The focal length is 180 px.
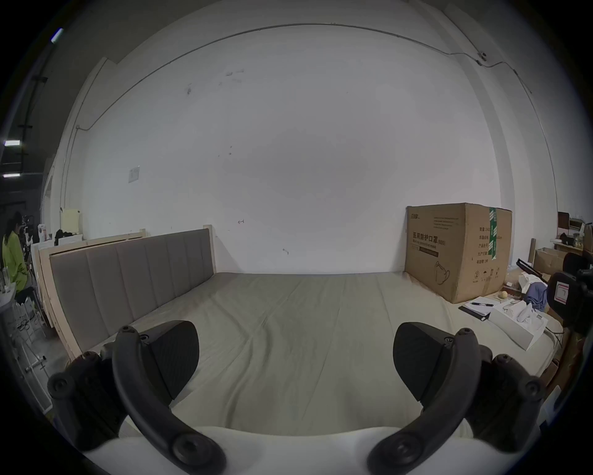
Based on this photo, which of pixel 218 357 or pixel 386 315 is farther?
pixel 386 315

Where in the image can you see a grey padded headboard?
(129,276)

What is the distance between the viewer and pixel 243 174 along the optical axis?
4.028ft

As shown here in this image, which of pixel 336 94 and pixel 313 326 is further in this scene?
pixel 336 94

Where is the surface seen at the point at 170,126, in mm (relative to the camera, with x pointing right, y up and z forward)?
(-1270, 1122, 1220)

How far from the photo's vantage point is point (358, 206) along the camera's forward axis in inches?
46.80

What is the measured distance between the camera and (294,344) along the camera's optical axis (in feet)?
1.66

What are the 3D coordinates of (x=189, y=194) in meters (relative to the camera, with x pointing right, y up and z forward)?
(-0.912, 0.369, 1.281)

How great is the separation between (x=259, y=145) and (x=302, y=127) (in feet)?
1.16

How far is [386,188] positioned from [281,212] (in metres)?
0.79

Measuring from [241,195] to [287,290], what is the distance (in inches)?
30.26

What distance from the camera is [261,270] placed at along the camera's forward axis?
130.3cm

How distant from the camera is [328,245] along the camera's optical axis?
1238 millimetres

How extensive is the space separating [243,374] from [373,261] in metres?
1.13

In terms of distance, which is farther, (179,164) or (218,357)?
(179,164)

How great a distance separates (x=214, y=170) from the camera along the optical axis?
4.074 feet

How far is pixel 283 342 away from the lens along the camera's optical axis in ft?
1.70

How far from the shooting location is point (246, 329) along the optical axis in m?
0.59
